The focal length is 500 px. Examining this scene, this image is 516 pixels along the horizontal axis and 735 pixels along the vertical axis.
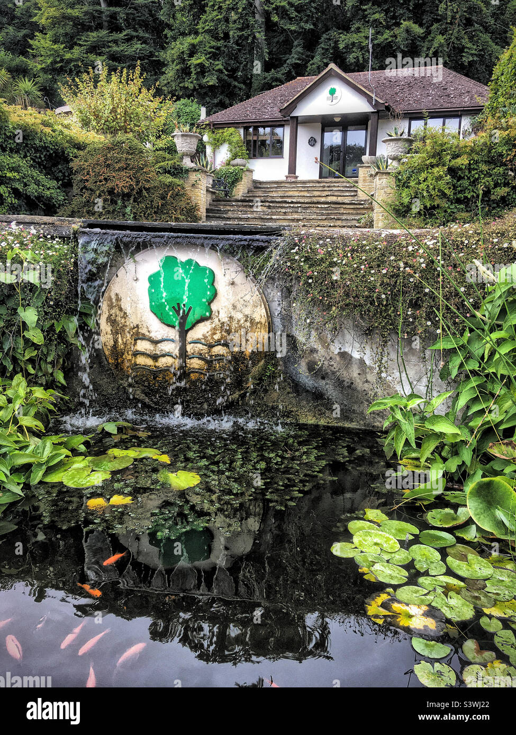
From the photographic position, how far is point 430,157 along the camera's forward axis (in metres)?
8.73

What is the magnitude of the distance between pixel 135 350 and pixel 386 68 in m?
25.0

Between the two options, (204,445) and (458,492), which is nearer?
(458,492)

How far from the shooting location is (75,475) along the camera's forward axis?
3.89m

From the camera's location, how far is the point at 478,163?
8359 mm

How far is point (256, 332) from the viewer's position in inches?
215

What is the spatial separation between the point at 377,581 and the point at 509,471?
4.15 feet

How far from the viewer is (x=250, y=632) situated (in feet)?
7.97

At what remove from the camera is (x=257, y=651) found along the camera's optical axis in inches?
91.1

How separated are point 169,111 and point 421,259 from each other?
1762cm

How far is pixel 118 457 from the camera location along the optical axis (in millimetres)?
4273

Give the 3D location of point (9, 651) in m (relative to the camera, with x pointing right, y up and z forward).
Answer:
(-1.12, -1.27, 2.26)

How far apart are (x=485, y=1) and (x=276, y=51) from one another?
10056mm

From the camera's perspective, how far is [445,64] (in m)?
23.6

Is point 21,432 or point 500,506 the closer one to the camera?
point 500,506

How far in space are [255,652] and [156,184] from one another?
357 inches

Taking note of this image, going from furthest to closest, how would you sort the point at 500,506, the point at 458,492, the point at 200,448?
the point at 200,448 > the point at 458,492 > the point at 500,506

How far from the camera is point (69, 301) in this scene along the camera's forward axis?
5266 mm

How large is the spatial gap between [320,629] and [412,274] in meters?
3.32

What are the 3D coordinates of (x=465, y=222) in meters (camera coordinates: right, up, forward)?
(3.24, 2.27, 7.86)

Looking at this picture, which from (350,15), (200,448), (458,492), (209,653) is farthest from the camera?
(350,15)

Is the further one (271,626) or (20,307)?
(20,307)

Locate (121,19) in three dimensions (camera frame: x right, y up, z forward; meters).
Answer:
(-7.36, 18.85, 27.19)
